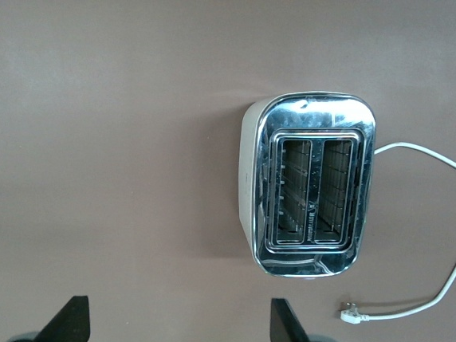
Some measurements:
In the gripper's forward direction, the gap from the tips to the toaster located at (308,183) measures twenty-four centimetres.
In the wrist camera view, aligning the jaws with the toaster located at (308,183) takes a move of fifteen centimetres right and four centimetres up.
